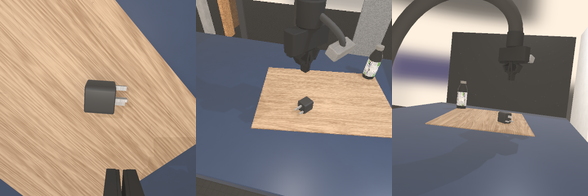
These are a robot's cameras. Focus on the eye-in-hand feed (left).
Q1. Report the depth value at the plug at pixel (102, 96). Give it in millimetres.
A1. 215 mm

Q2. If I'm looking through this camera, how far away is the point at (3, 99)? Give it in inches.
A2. 10 in

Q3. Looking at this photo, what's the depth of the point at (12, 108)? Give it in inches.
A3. 11 in

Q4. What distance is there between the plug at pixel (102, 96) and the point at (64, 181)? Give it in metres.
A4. 0.19 m

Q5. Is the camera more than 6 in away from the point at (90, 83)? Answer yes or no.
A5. Yes

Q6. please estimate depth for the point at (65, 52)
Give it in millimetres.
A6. 239 mm

